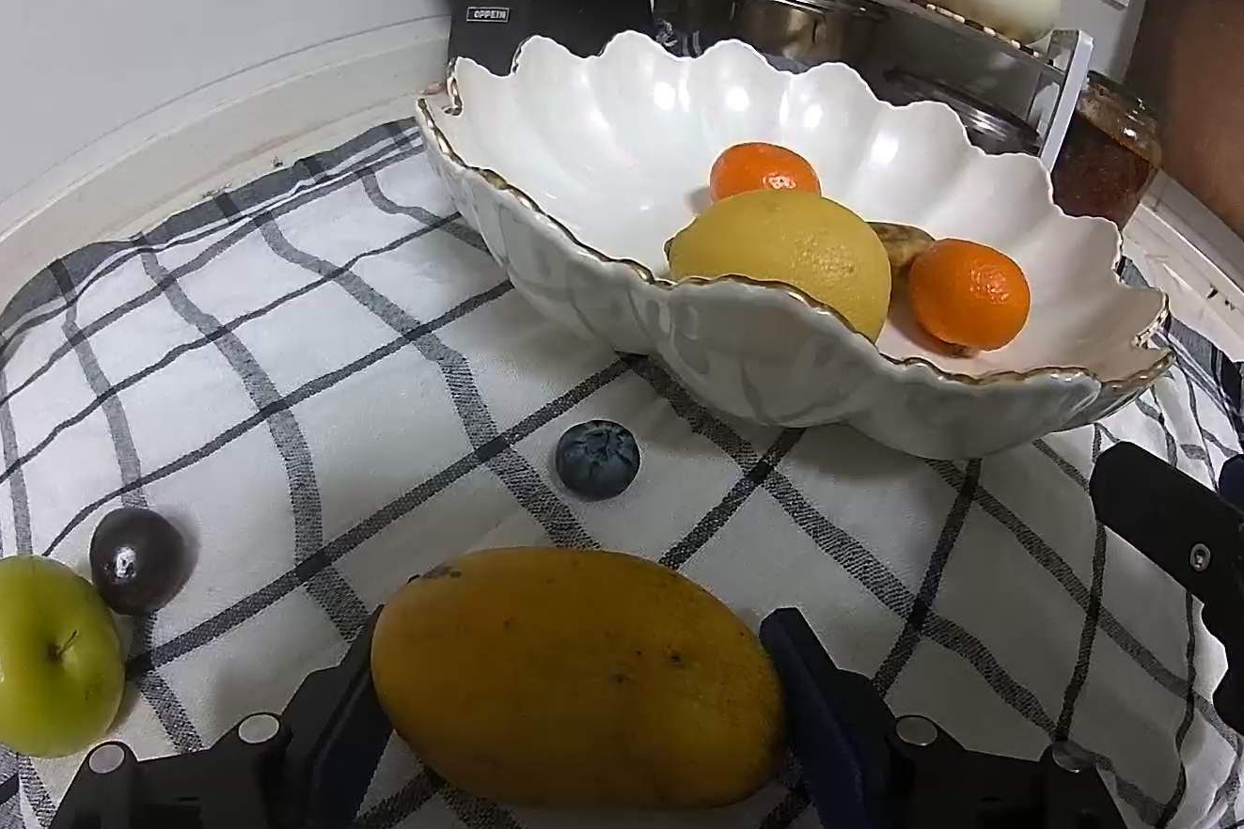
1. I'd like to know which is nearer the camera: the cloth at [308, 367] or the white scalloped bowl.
the cloth
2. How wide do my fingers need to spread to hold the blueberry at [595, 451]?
0.021 meters
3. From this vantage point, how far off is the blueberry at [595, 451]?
0.142 meters
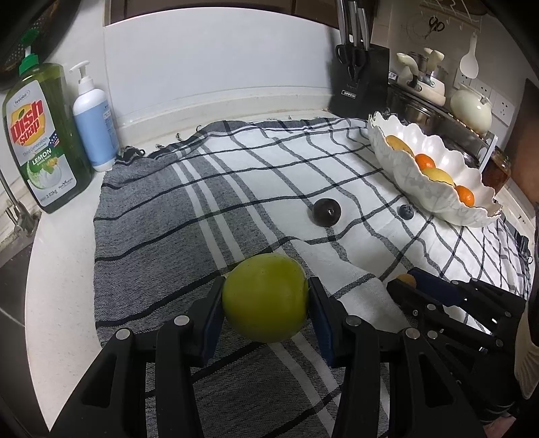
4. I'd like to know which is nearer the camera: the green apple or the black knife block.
the green apple
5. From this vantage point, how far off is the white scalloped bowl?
0.182 meters
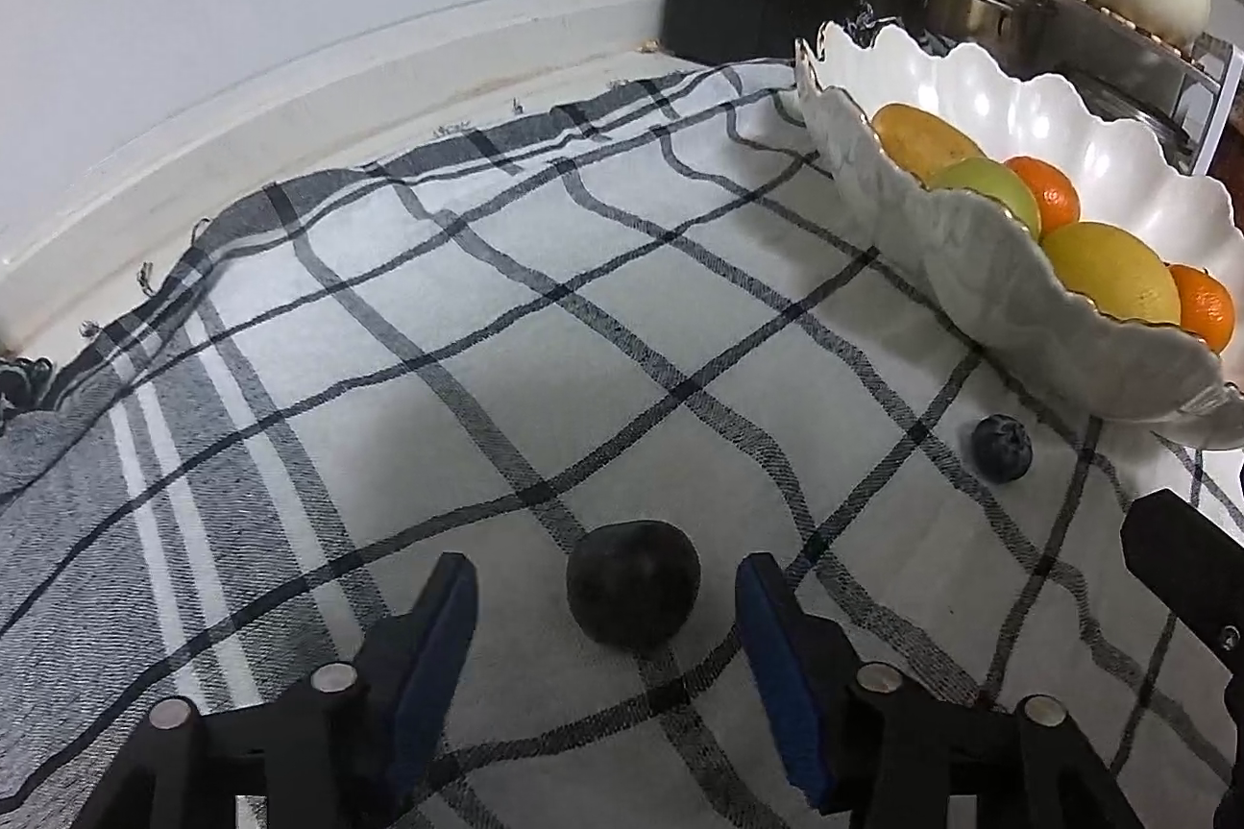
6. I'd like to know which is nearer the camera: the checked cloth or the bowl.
the bowl
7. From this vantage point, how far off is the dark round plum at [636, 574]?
0.117 meters
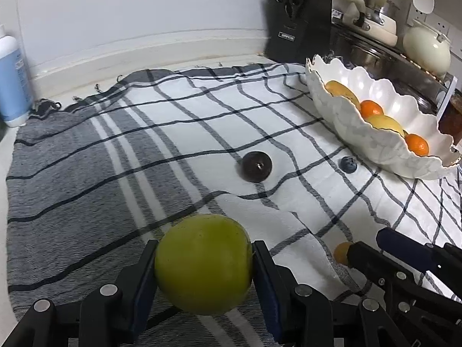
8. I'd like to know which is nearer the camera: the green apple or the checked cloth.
the green apple
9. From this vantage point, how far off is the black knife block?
0.398 meters
